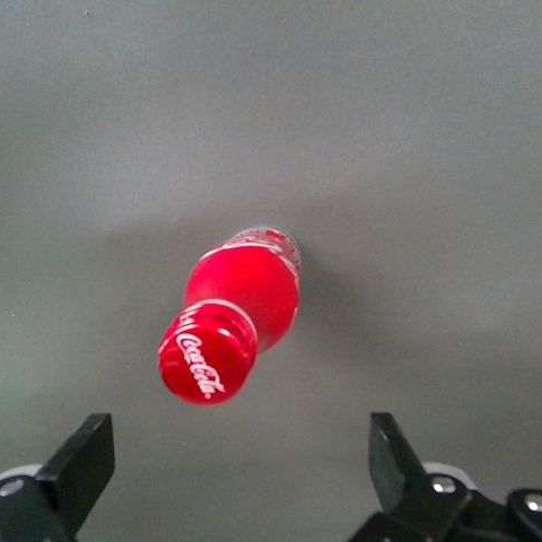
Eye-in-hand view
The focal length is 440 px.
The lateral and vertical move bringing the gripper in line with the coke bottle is 2 millimetres right and 47 millimetres up.
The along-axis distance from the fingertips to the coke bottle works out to 10 millimetres.
